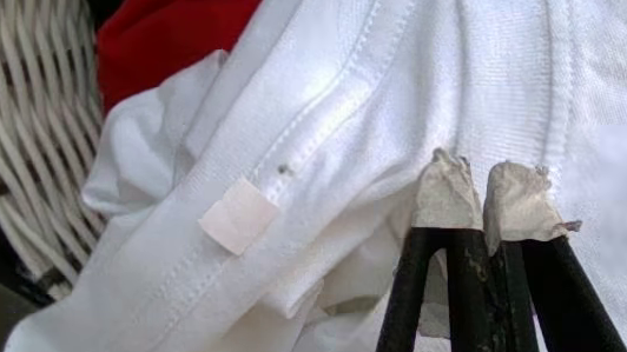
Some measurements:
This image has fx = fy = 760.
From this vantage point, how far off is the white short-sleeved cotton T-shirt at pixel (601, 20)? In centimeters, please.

Approximately 15.1 cm.

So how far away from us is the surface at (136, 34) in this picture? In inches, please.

Approximately 11.3 in.

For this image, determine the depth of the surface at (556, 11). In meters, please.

Approximately 0.152 m.

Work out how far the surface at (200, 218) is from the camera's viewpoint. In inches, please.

Approximately 6.9 in.

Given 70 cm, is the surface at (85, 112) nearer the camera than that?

Yep.

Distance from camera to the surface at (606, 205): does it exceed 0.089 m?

Yep.

